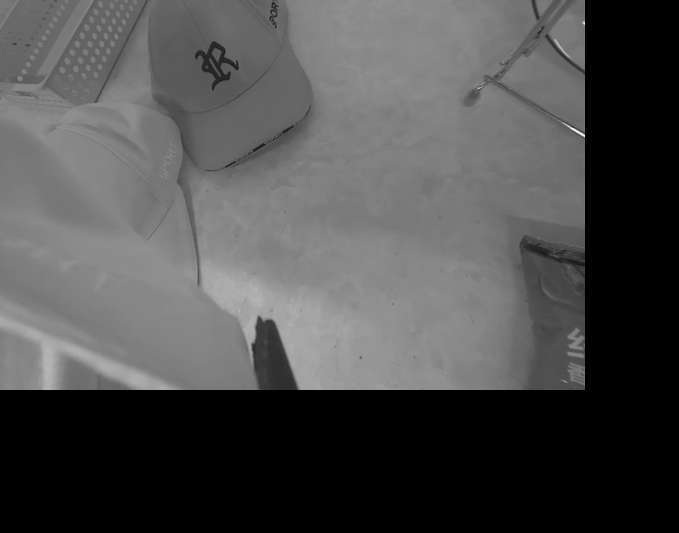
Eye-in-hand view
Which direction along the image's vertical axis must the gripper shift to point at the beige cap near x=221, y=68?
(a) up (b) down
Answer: a
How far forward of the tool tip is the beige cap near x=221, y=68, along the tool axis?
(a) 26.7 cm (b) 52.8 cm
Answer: a
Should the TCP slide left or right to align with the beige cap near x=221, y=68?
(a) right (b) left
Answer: b
